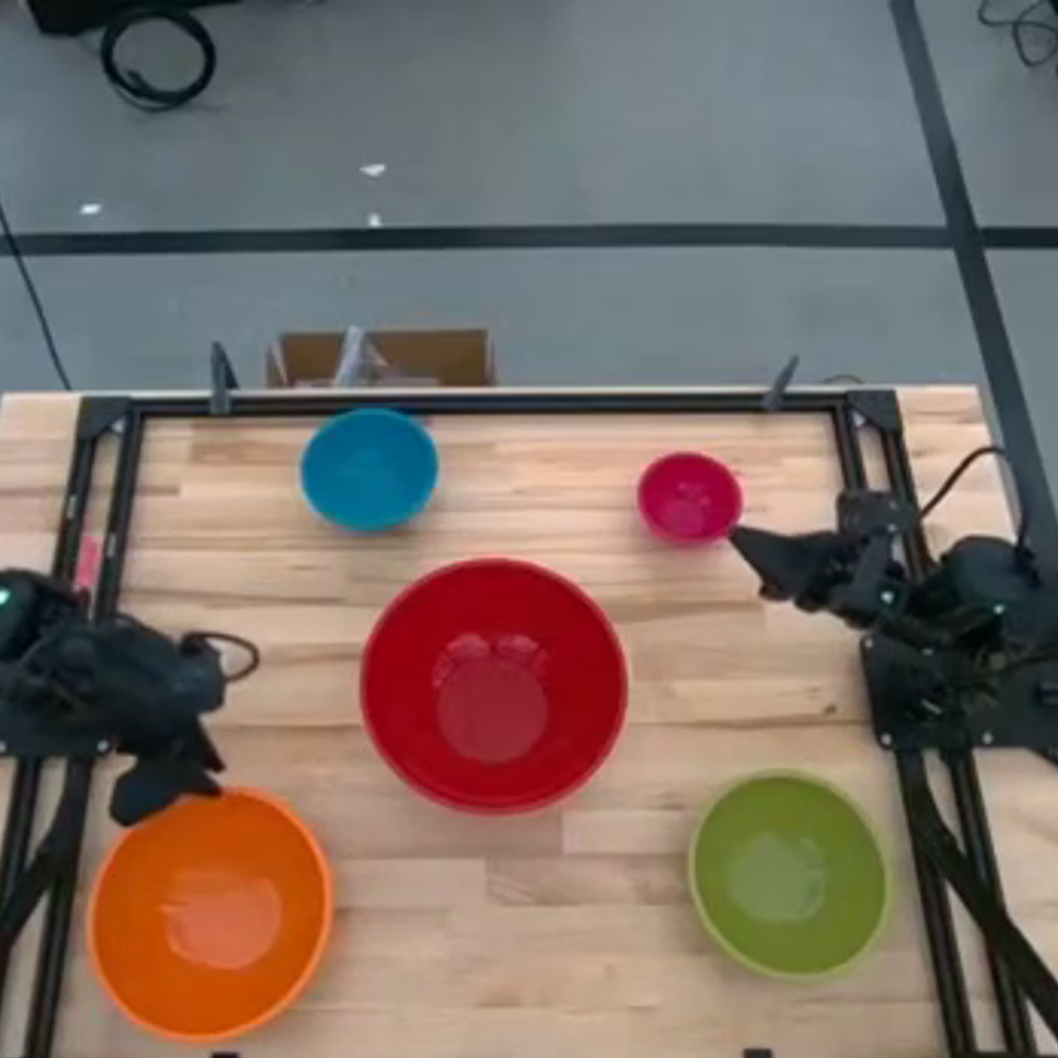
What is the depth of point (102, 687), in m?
0.72
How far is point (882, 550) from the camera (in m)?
0.73
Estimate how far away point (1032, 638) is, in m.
0.81
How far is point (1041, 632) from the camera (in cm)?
81.2
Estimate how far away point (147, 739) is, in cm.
82.3
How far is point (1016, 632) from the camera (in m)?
0.81
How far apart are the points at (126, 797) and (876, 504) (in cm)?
65.0
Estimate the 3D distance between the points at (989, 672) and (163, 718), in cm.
73.6
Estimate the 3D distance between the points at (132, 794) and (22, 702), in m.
0.20
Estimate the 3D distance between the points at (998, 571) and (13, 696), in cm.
84.5
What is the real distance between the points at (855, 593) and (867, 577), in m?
0.01
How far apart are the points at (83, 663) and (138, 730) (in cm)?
10.8
